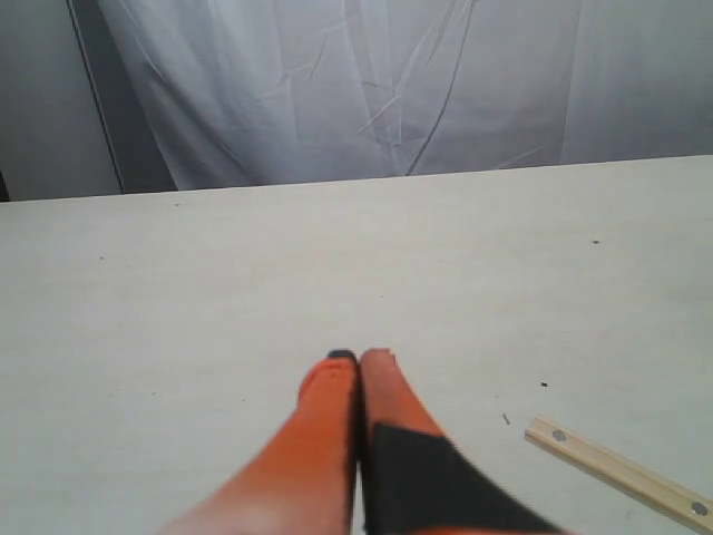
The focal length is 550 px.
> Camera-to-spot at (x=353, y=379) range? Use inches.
Approximately 4.0 inches.
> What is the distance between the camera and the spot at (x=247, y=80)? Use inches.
Approximately 32.5 inches.
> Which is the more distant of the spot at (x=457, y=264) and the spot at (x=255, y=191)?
The spot at (x=255, y=191).
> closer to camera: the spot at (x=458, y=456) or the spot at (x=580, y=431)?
The spot at (x=458, y=456).
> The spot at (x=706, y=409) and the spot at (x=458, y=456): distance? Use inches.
Approximately 13.9 inches.
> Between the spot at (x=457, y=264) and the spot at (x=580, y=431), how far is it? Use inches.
Approximately 8.1 inches.
